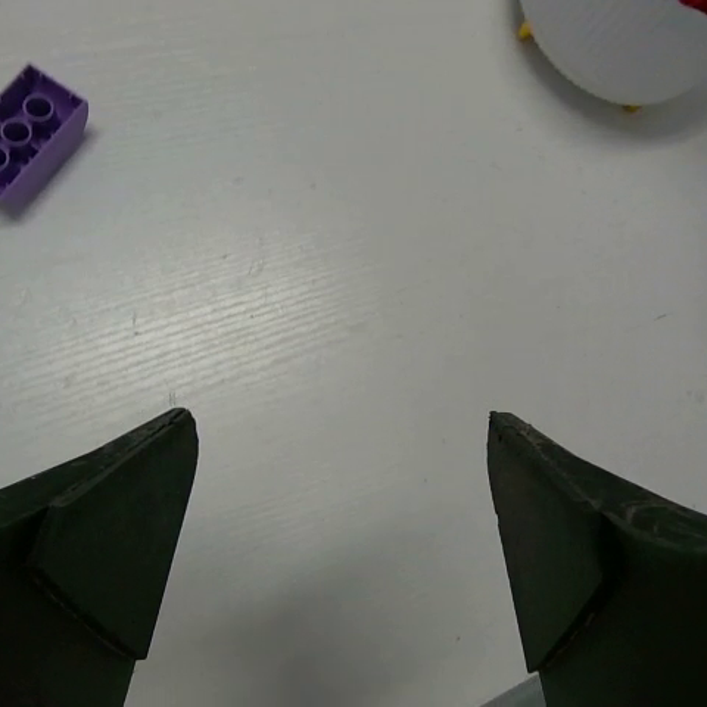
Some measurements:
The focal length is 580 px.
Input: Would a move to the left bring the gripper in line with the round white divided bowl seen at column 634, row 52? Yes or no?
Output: no
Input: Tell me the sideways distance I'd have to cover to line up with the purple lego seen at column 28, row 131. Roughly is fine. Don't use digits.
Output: left: fifteen centimetres
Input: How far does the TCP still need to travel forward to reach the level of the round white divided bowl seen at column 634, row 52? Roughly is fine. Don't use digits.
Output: twenty-five centimetres
